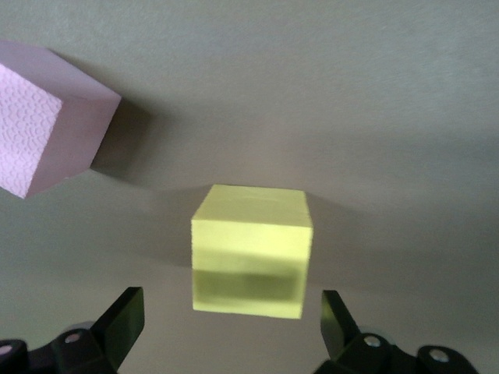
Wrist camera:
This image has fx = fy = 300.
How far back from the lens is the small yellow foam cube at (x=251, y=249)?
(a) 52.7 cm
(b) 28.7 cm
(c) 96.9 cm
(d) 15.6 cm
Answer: d
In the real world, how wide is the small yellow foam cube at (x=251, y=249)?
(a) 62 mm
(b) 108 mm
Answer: a
